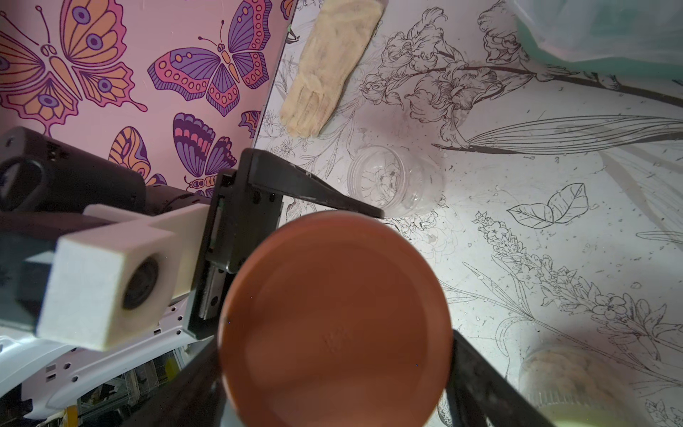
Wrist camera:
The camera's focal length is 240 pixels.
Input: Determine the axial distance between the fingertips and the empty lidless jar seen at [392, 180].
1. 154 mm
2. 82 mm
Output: 1
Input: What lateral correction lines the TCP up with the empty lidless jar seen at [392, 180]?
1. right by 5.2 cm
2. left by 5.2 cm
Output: 1
